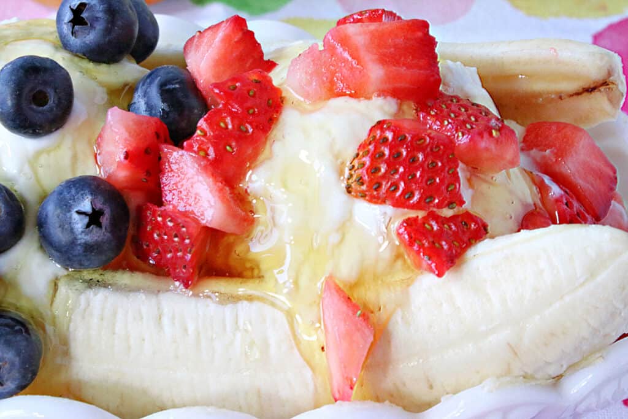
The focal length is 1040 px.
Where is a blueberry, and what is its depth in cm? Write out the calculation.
Pixel: (83, 223)
Opposite edges: (61, 265), (106, 181)
Size in the image = sqrt((106 - 61)^2 + (265 - 181)^2) = 95 px
True size ≈ 1.6 cm
Depth = focal length * true size / size in the image = 1040 * 1.6 / 95 = 17.5 cm
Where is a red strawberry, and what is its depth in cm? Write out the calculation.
Pixel: (370, 62)
Opposite edges: (288, 73), (435, 55)
Size in the image = sqrt((435 - 288)^2 + (73 - 55)^2) = 148 px
True size ≈ 2.6 cm
Depth = focal length * true size / size in the image = 1040 * 2.6 / 148 = 18.3 cm
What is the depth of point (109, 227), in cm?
17.5
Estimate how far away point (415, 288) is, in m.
0.179
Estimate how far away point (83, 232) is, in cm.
17.2
